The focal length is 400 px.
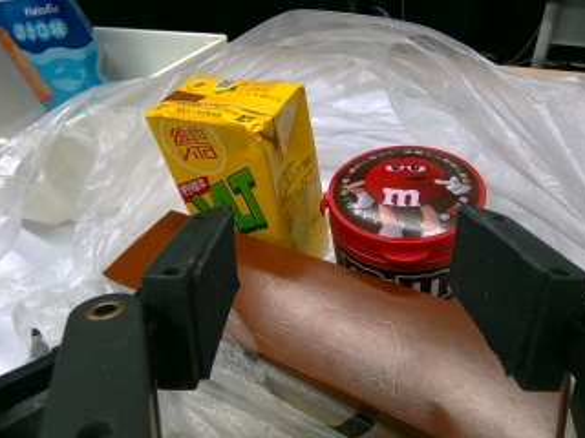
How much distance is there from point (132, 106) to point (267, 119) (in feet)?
0.42

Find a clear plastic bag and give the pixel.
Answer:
[516,101]

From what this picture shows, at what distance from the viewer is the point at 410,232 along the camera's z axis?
5.66 inches

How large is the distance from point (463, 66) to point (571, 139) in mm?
59

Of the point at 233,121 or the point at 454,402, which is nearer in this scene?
the point at 454,402

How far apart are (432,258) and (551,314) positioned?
0.08 m

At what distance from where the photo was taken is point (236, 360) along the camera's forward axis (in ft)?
0.46

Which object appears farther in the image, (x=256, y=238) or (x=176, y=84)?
(x=176, y=84)

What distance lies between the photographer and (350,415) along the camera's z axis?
12.8 cm

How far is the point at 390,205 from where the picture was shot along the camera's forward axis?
0.15 metres

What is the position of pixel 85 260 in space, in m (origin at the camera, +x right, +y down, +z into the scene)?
(-0.123, 0.024, 0.241)

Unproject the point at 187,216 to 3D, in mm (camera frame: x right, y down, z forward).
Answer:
(-54, -1, 206)

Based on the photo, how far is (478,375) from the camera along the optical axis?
120 millimetres

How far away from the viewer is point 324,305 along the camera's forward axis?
0.490 ft

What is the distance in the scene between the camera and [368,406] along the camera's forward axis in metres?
0.12

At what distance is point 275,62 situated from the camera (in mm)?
255

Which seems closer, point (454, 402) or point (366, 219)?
point (454, 402)

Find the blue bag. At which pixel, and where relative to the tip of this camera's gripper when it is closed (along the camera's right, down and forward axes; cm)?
(35, 37), offset (-25.3, -17.6, 26.7)

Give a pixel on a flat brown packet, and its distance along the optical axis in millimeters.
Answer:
[362,336], 137 millimeters

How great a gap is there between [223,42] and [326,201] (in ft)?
0.75

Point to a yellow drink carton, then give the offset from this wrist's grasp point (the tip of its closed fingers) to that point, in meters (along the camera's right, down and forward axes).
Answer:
(236, 154), offset (-0.037, -0.034, 0.059)
